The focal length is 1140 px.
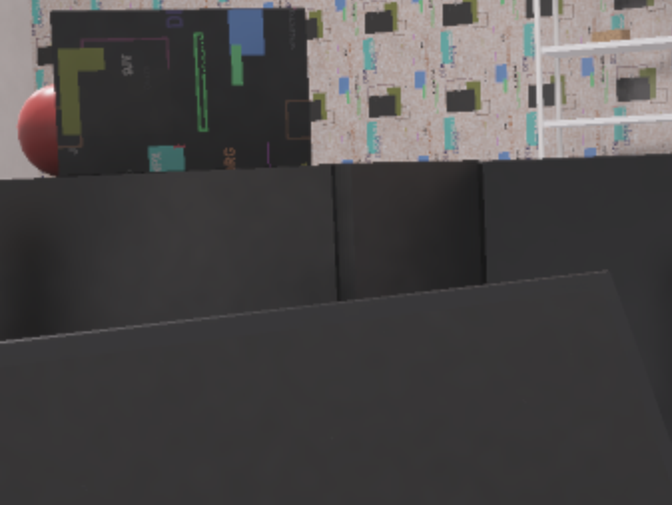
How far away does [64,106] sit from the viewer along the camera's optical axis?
536 millimetres

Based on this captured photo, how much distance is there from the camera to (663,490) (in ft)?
1.568

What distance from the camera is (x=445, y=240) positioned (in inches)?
22.39

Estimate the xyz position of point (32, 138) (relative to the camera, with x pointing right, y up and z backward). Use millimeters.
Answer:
(-171, 64, -648)

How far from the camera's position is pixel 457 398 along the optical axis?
0.446 m

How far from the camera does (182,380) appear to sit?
39.4 centimetres

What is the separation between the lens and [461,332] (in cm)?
46.0

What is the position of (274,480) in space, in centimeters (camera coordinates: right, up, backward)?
(-2.1, -7.9, -39.5)

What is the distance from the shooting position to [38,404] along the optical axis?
367mm

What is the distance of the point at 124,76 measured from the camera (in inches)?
21.26

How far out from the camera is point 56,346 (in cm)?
37.8

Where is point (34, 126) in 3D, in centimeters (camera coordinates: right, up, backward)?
(-16.9, 7.1, -64.6)
